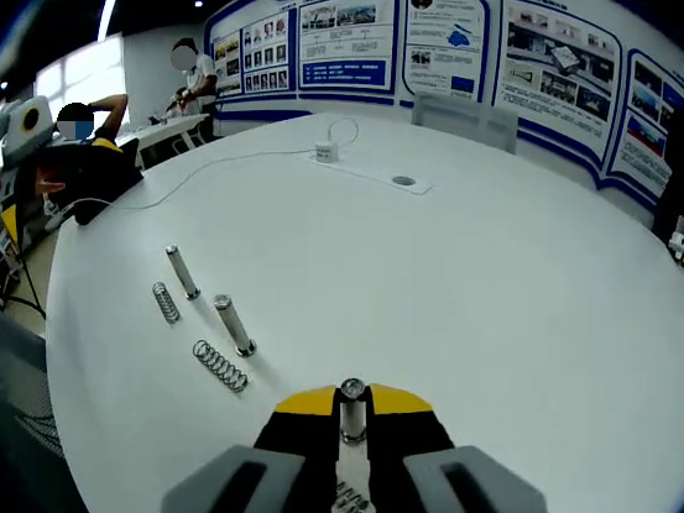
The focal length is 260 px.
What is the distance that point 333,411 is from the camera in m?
0.08

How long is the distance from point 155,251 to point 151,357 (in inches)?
6.77

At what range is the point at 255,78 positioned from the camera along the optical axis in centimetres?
278.6

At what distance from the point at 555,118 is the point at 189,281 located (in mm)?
2155

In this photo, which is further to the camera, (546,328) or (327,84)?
(327,84)

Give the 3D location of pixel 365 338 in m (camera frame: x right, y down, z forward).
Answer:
(0.018, 0.063, 0.194)

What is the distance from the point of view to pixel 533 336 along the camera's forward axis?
0.595 feet

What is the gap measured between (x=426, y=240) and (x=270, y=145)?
0.53 meters

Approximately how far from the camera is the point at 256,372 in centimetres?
16.9

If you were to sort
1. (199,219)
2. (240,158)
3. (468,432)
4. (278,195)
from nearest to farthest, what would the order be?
(468,432) → (199,219) → (278,195) → (240,158)

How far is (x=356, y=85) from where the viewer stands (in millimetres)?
2084

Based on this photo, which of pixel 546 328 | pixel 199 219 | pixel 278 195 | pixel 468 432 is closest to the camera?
pixel 468 432

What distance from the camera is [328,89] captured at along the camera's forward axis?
229.4 cm

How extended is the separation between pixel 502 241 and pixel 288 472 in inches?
13.53

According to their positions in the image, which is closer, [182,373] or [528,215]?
[182,373]

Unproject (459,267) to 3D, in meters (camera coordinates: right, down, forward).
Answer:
(0.124, 0.011, 0.257)

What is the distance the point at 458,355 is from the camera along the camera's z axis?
0.18 meters

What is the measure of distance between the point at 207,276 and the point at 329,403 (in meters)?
0.21

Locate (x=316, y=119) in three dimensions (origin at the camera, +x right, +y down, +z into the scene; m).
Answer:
(-0.111, -0.559, 0.955)

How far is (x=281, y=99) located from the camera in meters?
2.74

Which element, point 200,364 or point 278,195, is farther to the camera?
point 278,195

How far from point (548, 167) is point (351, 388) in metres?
2.15

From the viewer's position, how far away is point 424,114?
883mm
